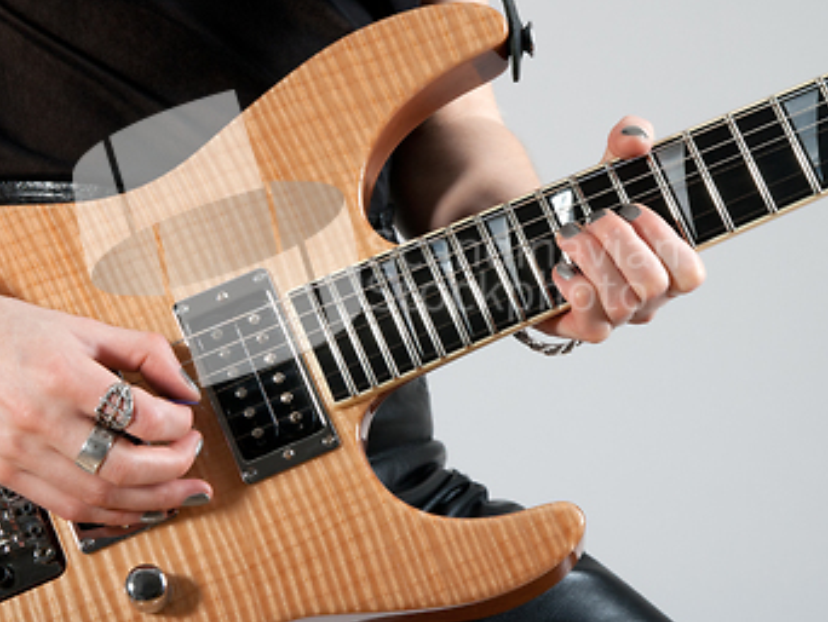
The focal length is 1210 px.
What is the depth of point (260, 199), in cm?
52.7
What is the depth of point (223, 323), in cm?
51.7
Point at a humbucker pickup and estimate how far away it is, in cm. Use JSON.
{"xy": [255, 376], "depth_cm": 51.6}
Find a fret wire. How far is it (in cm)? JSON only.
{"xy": [371, 323], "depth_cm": 52.3}
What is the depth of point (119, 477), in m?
0.460
